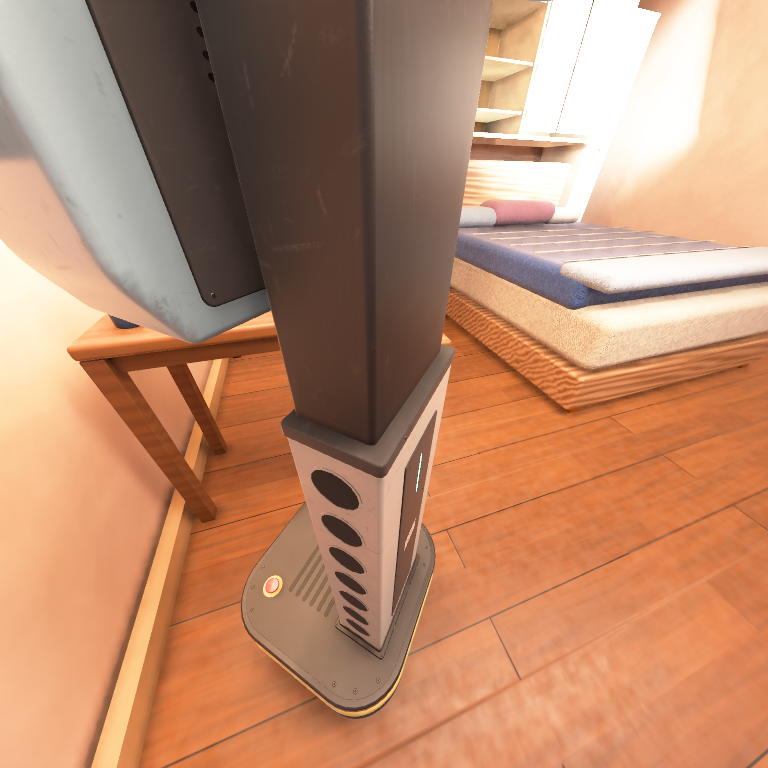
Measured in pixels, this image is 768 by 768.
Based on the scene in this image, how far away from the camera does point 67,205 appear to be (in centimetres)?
12.2

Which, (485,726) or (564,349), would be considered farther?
(564,349)

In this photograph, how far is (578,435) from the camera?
4.822 feet

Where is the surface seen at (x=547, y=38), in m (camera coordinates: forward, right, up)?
(2.263, 1.337, 2.825)

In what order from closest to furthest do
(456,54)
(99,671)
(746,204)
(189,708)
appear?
1. (456,54)
2. (99,671)
3. (189,708)
4. (746,204)

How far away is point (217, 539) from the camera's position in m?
1.029

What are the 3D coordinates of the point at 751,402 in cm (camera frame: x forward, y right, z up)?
(170.9, 226.9, -11.4)

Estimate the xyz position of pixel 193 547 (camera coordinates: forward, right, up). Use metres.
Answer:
(1.006, -0.692, -0.594)

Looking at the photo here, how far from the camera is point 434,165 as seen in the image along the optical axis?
18.0cm

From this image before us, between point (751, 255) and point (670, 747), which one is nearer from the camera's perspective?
point (670, 747)

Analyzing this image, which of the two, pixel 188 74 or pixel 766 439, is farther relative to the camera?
pixel 766 439

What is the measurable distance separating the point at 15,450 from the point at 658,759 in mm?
1592

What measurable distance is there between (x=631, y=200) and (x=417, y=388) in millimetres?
4440

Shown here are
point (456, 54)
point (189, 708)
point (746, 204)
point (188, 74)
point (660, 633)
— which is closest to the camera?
point (188, 74)

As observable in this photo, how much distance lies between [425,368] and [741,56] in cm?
434.2

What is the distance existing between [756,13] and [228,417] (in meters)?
4.880

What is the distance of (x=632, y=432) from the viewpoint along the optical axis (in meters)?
1.492

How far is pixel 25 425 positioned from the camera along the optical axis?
1.956 ft

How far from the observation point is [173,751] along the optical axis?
651 mm

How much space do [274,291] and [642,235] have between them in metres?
3.265

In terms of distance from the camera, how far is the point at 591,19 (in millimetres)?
2280

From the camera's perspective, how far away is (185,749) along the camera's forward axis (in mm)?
654

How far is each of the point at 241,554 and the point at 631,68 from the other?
479.5 centimetres
